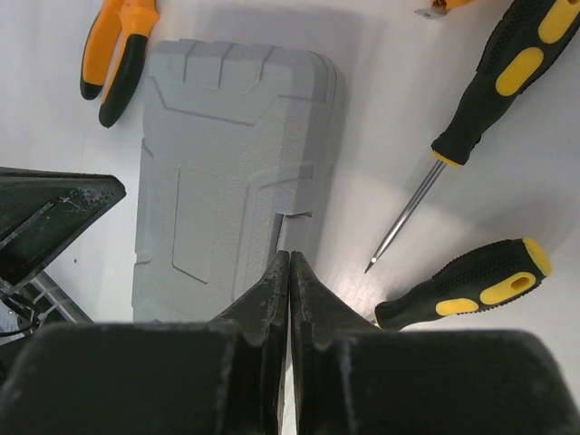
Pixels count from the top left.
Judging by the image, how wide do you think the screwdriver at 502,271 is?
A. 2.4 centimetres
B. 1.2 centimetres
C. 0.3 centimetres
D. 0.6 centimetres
A
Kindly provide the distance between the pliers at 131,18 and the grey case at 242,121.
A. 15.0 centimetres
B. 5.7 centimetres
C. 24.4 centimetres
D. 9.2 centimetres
A
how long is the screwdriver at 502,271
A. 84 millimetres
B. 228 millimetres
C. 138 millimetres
A
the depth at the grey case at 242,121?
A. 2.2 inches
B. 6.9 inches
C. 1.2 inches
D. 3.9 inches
B
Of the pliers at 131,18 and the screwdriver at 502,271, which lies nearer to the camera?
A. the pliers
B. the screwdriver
B
